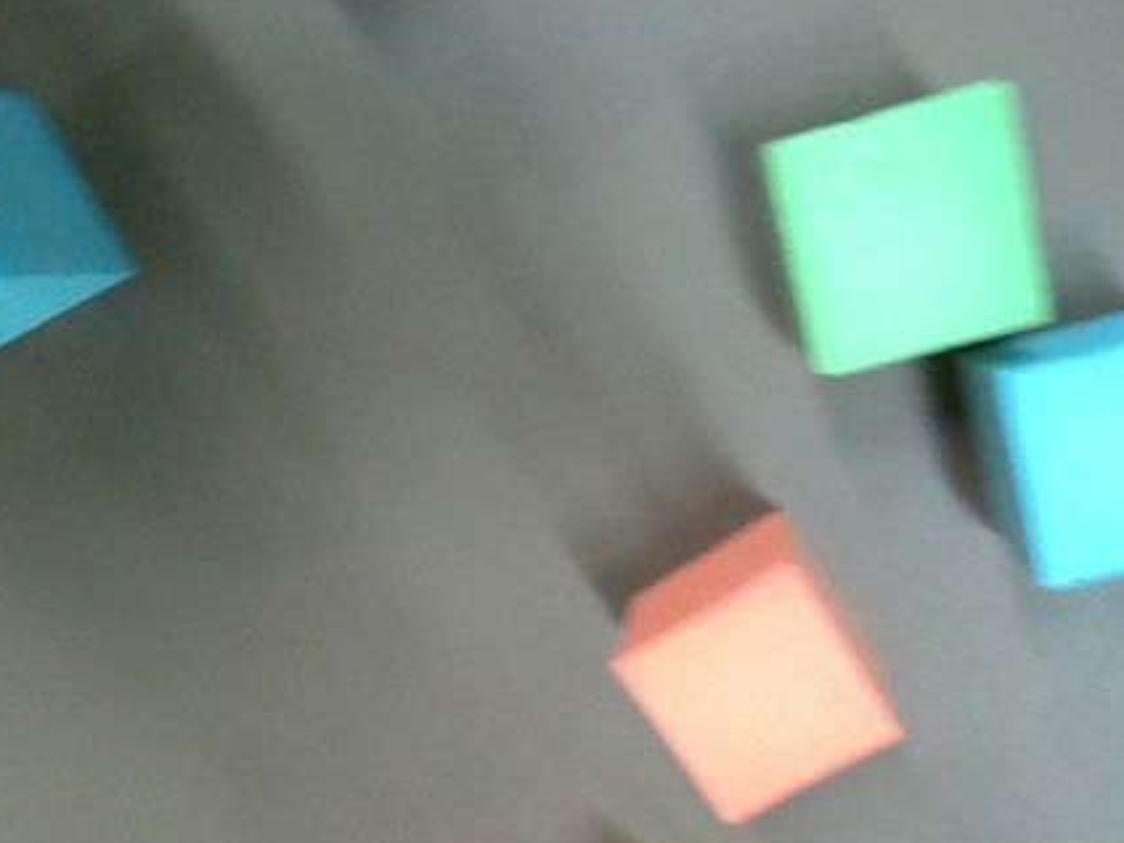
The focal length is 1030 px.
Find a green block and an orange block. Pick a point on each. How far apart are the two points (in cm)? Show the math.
Green block: at (907, 224), depth ≈ 25.9 cm
Orange block: at (743, 664), depth ≈ 29.1 cm
Difference in the image plane ≈ 12.1 cm
Depth difference = 29.1 − 25.9 = 3.2 cm
Total distance = √(difference in the image plane² + depth difference²) = √(12.1² + 3.2²) = 12.5 cm
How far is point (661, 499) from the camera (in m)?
0.340
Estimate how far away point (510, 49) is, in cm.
30.3
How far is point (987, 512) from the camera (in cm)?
33.5
